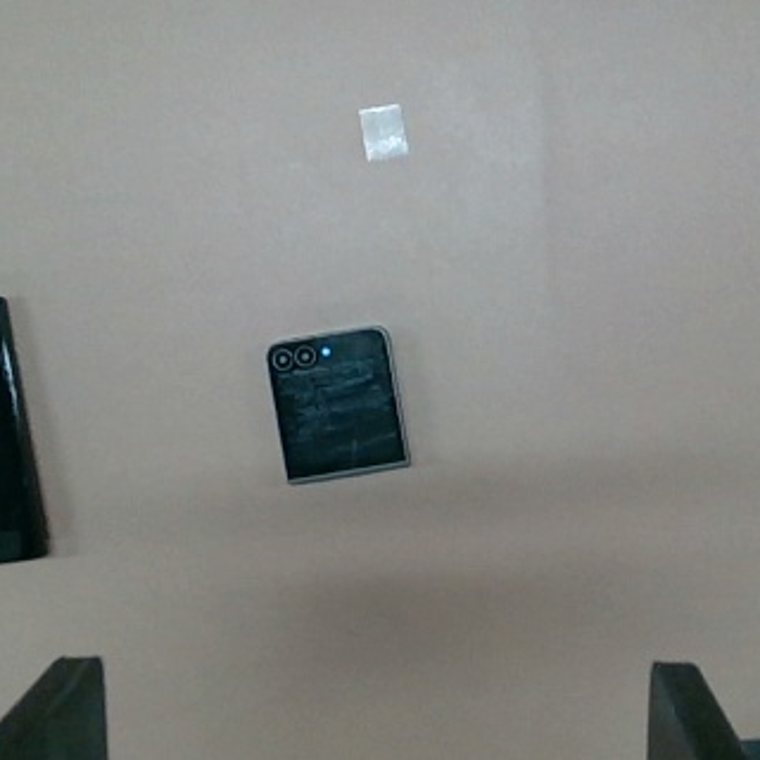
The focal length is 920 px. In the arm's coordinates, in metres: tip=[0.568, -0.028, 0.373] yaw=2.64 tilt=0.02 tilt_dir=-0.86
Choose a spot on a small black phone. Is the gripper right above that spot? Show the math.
Small black phone: at (331, 378)
Where the gripper would land: (433, 388)
Offset right in the picture ≈ -0.060 m
Offset up in the picture ≈ 0.007 m
Picture right, in the arm's axes = (cos(yaw), sin(yaw)) = (cos(2.64), sin(2.64)) = (-0.877, 0.481)
Picture up, in the arm's axes = (-sin(yaw), cos(yaw)) = (-0.481, -0.877)
Move = offset right * picture right + offset up * picture up = -0.060 * (-0.877, 0.481) + 0.007 * (-0.481, -0.877) = (0.049, -0.035) m
Goal = tip + move = (0.568, -0.028) + (0.049, -0.035) = (0.617, -0.063) m
Distance to move = sqrt(0.049^2 + (-0.035)^2) = 0.060 m
Lined up (within 0.02 m)? 0.060 >= 0.02, so no
